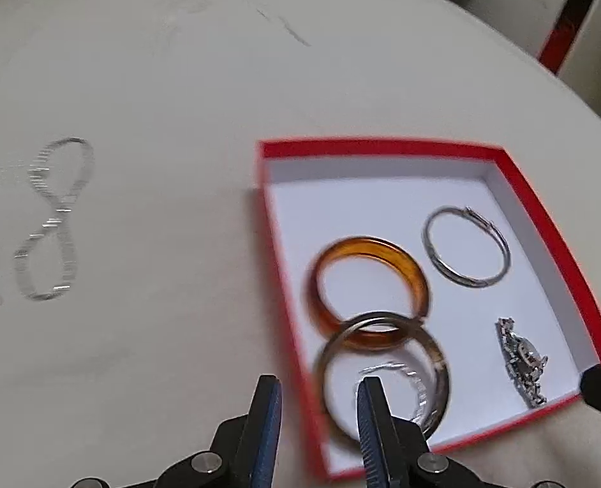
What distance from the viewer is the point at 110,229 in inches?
9.05

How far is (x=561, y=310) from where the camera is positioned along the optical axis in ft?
0.733

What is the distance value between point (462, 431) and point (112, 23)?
624 millimetres

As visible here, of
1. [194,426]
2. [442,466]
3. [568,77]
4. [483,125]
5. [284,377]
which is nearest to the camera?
[442,466]

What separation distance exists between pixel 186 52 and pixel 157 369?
0.357 m

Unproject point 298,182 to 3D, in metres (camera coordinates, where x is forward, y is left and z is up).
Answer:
(0.267, 0.002, 0.042)

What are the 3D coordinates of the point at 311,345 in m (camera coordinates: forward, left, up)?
(0.198, -0.005, -0.052)

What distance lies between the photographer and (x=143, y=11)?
0.494 m

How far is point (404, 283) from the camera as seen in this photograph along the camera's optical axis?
22.8 cm

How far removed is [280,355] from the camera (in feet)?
0.634

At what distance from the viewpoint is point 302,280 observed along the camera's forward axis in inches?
8.71

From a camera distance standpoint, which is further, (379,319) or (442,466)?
(379,319)

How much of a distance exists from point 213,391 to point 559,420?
0.659ft

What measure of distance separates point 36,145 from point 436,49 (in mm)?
528

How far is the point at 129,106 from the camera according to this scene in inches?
12.56

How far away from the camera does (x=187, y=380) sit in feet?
0.587

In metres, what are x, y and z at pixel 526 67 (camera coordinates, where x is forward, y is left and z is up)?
(0.579, -0.400, 0.333)

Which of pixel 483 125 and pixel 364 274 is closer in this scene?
pixel 364 274

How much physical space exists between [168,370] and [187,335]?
0.021 metres

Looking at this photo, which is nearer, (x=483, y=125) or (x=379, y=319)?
(x=379, y=319)

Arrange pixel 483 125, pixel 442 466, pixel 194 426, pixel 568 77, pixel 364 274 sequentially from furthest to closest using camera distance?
pixel 568 77
pixel 483 125
pixel 364 274
pixel 194 426
pixel 442 466

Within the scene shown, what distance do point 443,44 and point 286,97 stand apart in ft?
1.155

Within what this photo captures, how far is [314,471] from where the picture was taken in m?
0.158
